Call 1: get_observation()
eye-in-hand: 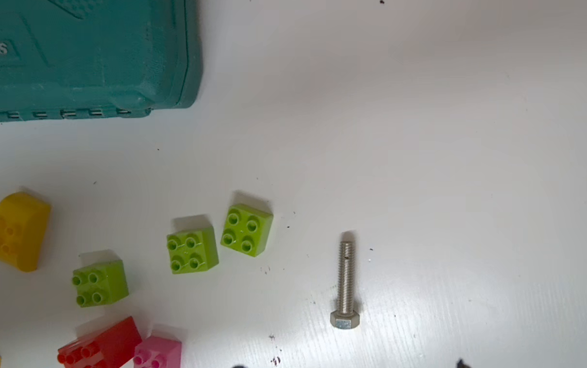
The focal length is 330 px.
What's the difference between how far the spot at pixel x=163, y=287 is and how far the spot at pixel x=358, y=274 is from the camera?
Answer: 4.6 centimetres
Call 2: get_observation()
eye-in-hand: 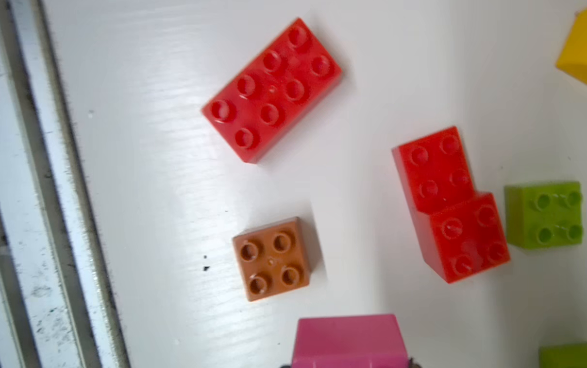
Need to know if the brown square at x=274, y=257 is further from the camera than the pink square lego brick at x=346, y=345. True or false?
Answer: True
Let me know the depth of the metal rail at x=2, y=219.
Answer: 19.4 centimetres
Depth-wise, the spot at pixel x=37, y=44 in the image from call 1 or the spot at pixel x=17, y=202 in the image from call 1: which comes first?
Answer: The spot at pixel x=37, y=44 in the image from call 1
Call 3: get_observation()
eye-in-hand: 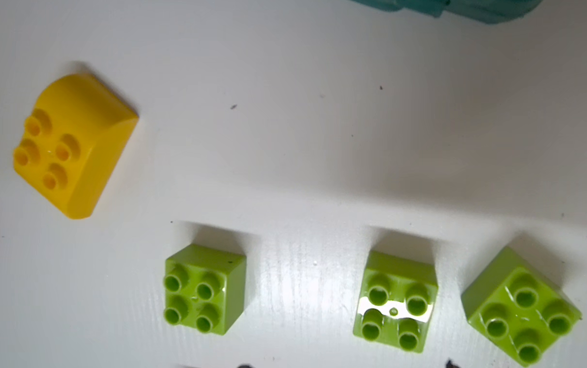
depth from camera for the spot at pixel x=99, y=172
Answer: 17.8 centimetres
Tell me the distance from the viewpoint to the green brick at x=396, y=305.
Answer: 13.1 centimetres
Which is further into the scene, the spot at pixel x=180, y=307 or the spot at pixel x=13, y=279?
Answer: The spot at pixel x=13, y=279
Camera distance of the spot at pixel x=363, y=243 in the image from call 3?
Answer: 15.2 centimetres
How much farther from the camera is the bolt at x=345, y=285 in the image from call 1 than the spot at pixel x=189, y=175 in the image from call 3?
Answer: 9.1 centimetres
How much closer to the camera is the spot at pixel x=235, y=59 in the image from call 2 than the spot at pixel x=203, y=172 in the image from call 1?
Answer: 12.1 centimetres
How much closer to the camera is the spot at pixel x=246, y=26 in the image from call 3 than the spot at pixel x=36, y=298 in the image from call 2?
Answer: 4.2 centimetres
